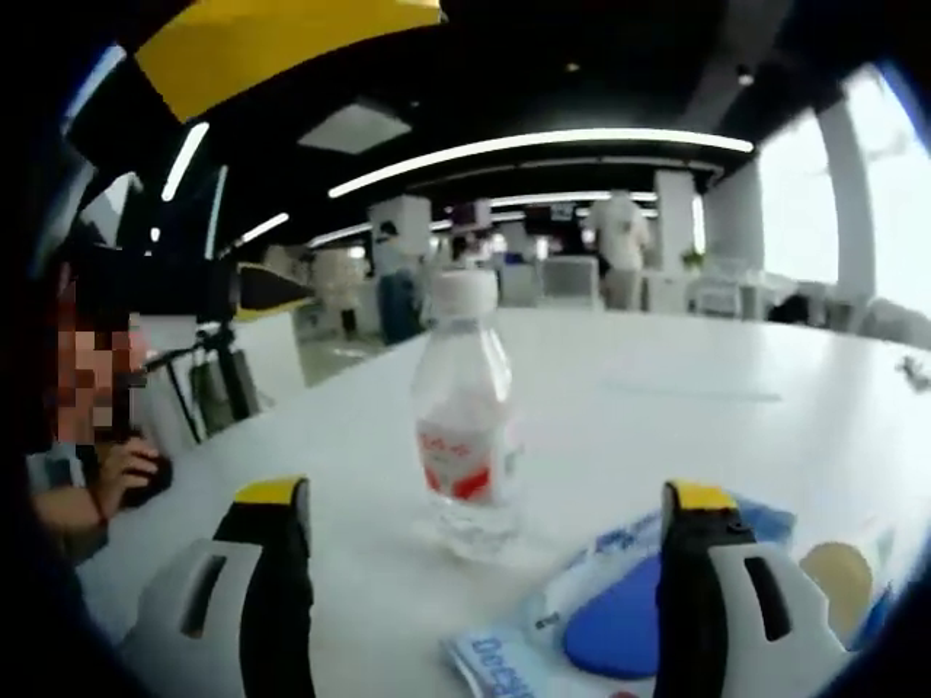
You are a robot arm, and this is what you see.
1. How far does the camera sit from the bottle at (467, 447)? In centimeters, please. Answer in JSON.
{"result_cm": 13.5}
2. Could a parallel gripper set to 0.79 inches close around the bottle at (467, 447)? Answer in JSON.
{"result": false}
